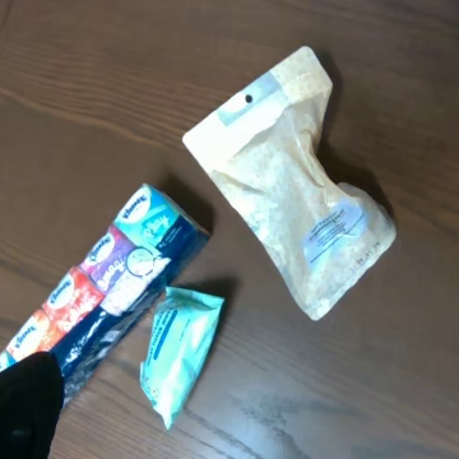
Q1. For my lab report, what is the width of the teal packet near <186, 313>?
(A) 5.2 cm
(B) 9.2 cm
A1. A

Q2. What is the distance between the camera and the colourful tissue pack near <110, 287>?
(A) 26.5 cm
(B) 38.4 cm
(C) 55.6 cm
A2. B

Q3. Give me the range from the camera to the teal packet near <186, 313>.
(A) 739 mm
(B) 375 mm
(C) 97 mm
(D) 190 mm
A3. B

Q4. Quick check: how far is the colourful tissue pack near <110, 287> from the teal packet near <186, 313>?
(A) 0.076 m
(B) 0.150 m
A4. A

